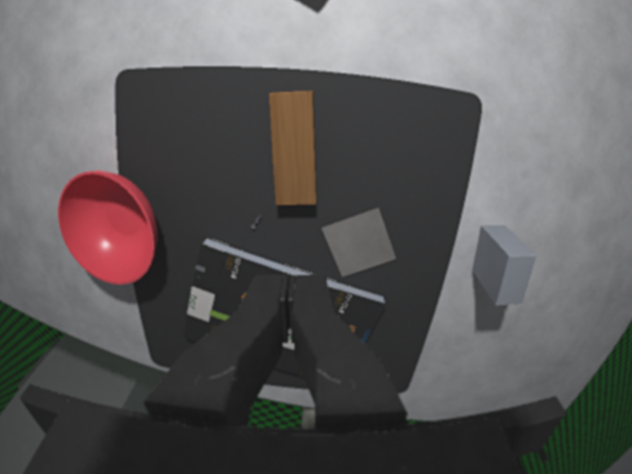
1. Is the bowl at <107, 226> out past 0.2 meters from the camera?
(A) Yes
(B) No
A
2. Looking at this photo, what's the depth of the block at <293, 147>?
(A) 0.154 meters
(B) 0.333 meters
B
3. What distance is the box at <503, 264> from the camera at?
(A) 0.325 meters
(B) 0.163 meters
A
4. What is the distance between the camera and the tile at <359, 242>?
(A) 0.806 meters
(B) 0.396 meters
B
